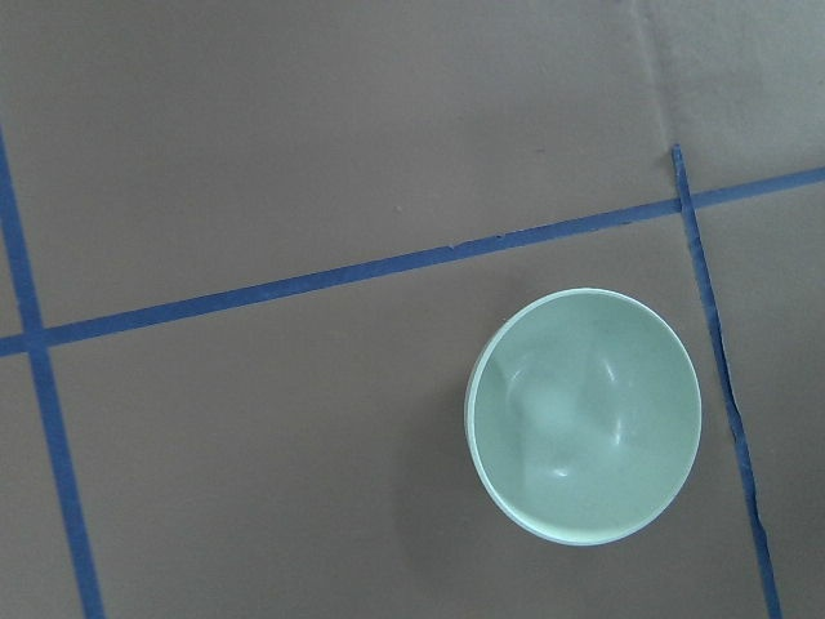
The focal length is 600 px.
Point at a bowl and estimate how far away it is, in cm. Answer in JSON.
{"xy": [583, 406], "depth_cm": 36.8}
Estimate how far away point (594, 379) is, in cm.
36.7
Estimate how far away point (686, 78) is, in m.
0.404
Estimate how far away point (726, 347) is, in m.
0.402
